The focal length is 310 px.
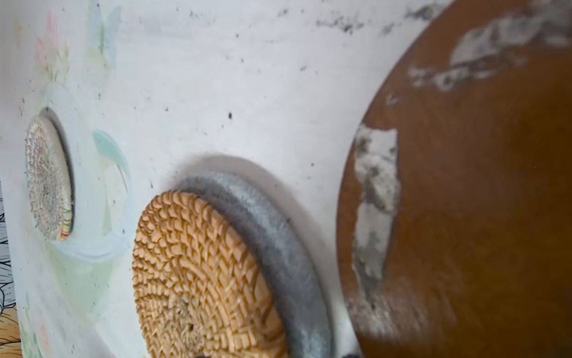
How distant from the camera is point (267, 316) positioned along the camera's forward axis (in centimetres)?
9.4

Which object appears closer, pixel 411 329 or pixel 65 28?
pixel 411 329

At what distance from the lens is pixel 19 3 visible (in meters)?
0.279

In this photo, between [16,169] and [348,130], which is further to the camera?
[16,169]

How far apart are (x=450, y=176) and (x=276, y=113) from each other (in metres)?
0.058

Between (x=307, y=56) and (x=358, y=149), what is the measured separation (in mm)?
36

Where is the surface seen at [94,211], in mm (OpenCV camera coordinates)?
(-140, 22, 220)

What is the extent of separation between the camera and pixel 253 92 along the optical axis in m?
0.110

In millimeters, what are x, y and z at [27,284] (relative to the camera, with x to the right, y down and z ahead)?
(-368, 140, 421)

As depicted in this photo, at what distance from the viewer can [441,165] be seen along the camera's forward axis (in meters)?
0.064

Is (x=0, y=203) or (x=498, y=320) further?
(x=0, y=203)

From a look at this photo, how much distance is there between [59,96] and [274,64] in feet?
0.729

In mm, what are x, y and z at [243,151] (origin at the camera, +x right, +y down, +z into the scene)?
(-16, -9, 116)

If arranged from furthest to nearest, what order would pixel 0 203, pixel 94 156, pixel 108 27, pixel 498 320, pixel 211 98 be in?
1. pixel 0 203
2. pixel 94 156
3. pixel 108 27
4. pixel 211 98
5. pixel 498 320

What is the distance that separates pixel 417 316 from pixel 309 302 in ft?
0.112

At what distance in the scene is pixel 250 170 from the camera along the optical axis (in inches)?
4.50

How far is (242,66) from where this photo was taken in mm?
112

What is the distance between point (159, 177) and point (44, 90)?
0.633ft

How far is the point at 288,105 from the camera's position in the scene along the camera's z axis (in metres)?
0.101

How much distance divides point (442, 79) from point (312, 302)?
66 millimetres

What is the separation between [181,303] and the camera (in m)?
0.130

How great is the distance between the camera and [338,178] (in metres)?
0.092

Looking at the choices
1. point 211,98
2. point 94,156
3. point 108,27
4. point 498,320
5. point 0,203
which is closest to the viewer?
point 498,320
